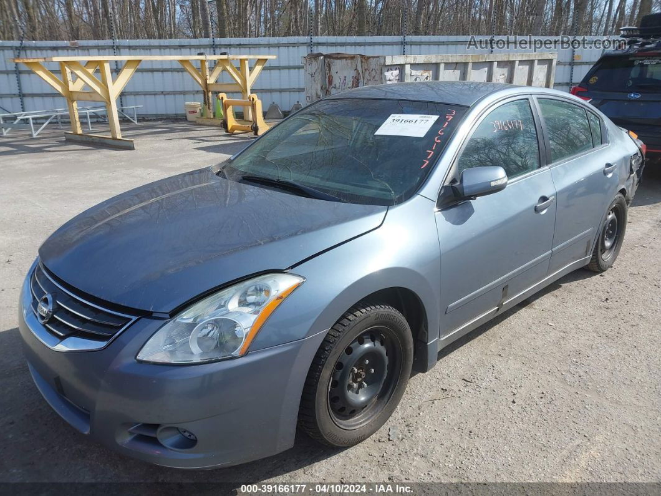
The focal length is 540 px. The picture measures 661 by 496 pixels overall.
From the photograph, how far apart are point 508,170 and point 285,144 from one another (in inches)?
57.3

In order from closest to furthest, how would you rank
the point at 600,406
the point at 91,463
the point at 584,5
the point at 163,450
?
the point at 163,450 → the point at 91,463 → the point at 600,406 → the point at 584,5

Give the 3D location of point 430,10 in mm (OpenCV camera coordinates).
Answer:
(4363, -10360, 23484)

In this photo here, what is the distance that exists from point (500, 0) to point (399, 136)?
24237 mm

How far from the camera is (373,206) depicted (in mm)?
2703

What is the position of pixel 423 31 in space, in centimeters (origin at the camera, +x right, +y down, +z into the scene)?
(405, -939, 2337)

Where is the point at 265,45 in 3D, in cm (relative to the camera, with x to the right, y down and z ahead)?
(-191, -598, 1595)

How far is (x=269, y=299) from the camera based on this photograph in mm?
2141

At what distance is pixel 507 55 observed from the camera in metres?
10.0

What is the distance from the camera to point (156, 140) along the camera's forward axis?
12.2 m

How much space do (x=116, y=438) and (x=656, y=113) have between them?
24.7 feet

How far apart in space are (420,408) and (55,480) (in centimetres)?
180

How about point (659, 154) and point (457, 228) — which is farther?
point (659, 154)

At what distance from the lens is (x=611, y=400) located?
3.01 metres

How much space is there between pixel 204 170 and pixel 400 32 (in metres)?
21.2

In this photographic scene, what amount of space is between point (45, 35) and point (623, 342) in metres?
25.4

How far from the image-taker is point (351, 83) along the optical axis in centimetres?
950

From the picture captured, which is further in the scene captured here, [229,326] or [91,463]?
[91,463]

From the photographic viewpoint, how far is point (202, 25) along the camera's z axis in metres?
19.8

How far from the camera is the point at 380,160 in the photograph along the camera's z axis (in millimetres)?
3055

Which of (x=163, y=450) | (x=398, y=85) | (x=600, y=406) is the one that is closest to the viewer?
(x=163, y=450)

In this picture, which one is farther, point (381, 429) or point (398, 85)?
point (398, 85)

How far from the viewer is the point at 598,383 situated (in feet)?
10.4
